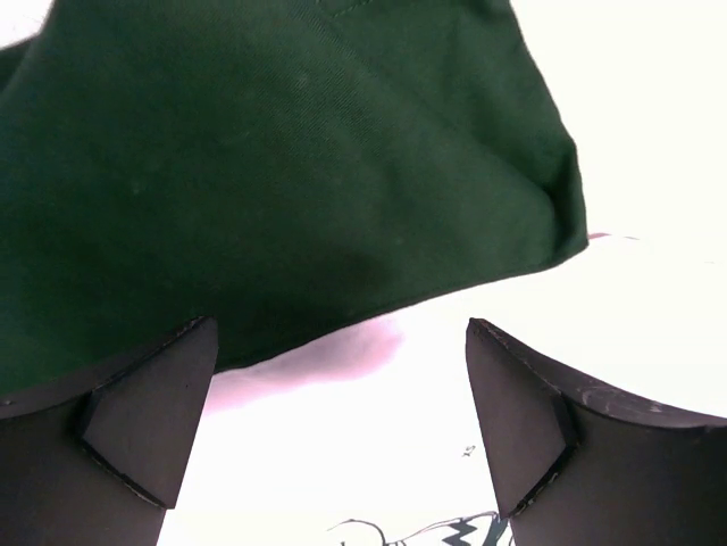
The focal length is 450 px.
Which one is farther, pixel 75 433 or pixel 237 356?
pixel 237 356

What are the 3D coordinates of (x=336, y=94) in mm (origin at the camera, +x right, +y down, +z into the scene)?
(-7, -66, 161)

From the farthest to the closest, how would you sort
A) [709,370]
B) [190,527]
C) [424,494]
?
[709,370], [424,494], [190,527]

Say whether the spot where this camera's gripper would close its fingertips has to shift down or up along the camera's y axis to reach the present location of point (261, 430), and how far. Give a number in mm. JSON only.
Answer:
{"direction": "down", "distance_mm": 57}

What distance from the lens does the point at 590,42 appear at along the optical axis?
18.7 cm

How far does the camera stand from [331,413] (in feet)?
0.730

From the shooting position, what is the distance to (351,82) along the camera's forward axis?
161mm

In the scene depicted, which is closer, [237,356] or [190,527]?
[237,356]

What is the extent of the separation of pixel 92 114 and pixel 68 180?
2.3cm

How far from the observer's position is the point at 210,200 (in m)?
0.162

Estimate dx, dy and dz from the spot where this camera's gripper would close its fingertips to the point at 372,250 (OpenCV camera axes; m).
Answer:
(0.013, -0.028, 0.040)

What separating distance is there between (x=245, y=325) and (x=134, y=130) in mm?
84

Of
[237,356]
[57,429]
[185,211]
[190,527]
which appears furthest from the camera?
[190,527]

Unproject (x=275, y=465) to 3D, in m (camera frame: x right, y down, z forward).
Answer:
(-0.040, 0.095, 0.225)

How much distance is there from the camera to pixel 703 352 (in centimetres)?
30.6

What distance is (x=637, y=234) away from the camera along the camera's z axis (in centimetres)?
24.1

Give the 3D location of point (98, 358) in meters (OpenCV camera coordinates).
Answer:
(-0.101, 0.032, 0.173)

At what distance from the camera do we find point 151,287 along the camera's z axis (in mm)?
168

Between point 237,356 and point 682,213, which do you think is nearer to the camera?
point 237,356

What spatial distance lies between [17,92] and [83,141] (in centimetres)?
2.0

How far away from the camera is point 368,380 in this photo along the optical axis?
22.2cm

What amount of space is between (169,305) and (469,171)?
0.133 m

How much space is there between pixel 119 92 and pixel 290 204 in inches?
2.61

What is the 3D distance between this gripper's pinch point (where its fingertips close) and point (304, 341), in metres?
0.052

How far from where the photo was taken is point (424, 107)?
6.79 inches

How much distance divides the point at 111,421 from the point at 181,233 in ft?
0.294

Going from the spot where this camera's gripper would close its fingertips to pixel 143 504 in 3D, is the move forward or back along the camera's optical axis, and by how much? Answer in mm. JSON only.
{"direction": "back", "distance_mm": 50}
